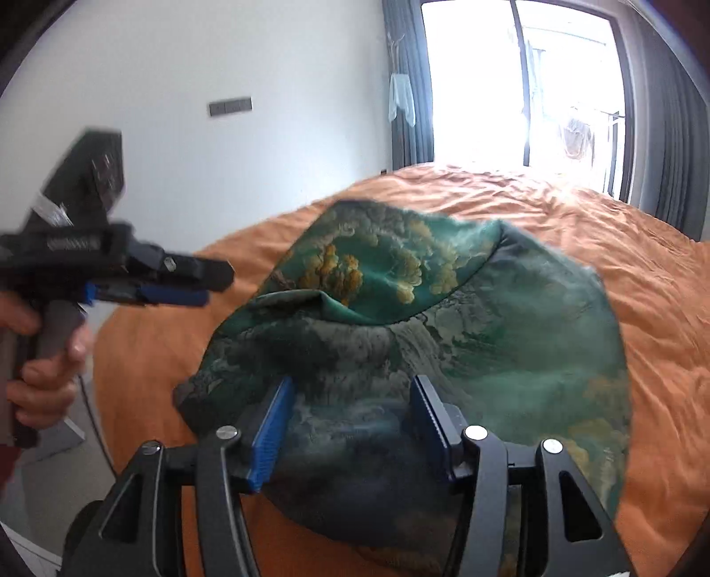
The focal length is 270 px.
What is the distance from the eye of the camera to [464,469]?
0.06 metres

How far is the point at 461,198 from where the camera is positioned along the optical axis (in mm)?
572

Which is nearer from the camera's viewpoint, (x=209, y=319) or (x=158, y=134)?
(x=209, y=319)

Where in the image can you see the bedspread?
[644, 289]

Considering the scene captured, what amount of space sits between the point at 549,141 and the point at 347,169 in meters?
1.89

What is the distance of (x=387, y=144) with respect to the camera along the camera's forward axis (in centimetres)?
211.0

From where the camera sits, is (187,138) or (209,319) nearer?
(209,319)

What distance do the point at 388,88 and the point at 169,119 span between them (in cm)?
176.3

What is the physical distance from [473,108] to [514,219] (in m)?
2.23

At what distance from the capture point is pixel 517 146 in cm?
177.6

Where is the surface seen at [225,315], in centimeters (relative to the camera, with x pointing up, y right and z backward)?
(-1.0, -13.5, -26.8)

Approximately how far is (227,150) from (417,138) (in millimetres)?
1634

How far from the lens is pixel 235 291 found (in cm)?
30.4

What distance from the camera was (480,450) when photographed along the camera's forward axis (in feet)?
0.21

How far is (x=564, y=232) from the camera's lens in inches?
16.46

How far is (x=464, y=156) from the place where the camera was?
7.013 ft

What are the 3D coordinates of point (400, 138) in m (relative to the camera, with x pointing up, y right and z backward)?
(1.472, 0.415, -2.055)

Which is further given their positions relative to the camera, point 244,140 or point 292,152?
point 292,152
